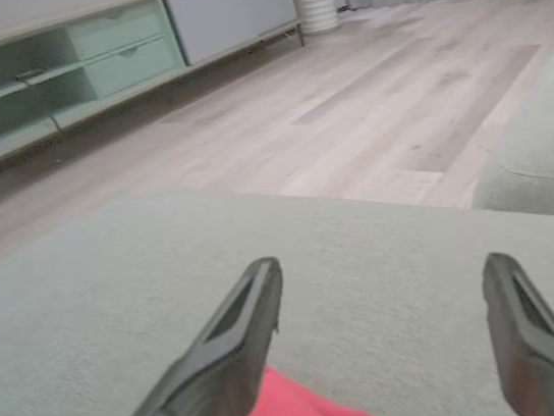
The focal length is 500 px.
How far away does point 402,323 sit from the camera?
28.4 cm

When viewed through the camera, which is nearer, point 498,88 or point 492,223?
point 492,223

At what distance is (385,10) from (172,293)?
369.0cm

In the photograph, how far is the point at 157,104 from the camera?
267.0 cm

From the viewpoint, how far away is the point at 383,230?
39.6 centimetres

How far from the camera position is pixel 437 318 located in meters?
0.278

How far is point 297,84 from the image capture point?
2372 millimetres

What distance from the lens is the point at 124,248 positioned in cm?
49.6

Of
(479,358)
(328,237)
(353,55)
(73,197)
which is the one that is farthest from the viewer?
(353,55)

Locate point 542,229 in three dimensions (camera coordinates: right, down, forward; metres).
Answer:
(0.195, 0.016, 0.343)

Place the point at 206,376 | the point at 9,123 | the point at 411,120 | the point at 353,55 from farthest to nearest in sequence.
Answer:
1. the point at 353,55
2. the point at 9,123
3. the point at 411,120
4. the point at 206,376

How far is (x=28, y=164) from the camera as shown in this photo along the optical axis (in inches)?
90.89

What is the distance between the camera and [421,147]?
142.2cm

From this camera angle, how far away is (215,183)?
159.3cm

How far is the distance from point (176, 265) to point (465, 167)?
3.242ft

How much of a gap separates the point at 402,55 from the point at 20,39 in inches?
61.68

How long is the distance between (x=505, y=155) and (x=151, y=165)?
4.977 ft

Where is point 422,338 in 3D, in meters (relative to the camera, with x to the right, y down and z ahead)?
(0.080, 0.073, 0.268)

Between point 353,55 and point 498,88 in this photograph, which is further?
point 353,55

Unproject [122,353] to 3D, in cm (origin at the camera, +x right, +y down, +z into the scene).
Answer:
(-9.9, 9.5, 34.7)

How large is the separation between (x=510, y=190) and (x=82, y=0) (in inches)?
92.94

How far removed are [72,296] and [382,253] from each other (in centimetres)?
25.6

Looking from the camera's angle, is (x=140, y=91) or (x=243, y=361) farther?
(x=140, y=91)
